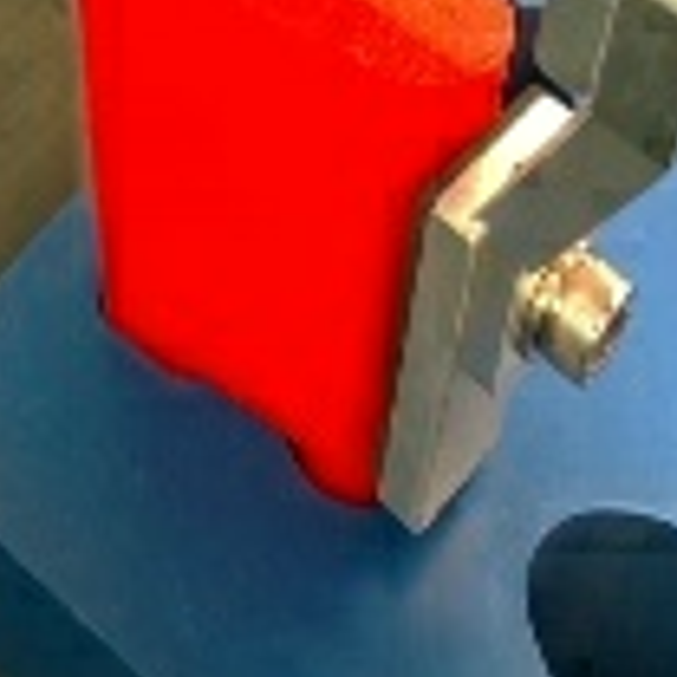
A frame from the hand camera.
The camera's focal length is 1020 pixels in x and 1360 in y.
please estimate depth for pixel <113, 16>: 0.133 m
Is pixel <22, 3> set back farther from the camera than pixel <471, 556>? yep
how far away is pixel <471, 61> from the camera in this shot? 0.119 m
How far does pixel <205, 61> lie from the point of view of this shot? 0.129 m
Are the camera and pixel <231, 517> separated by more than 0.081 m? yep
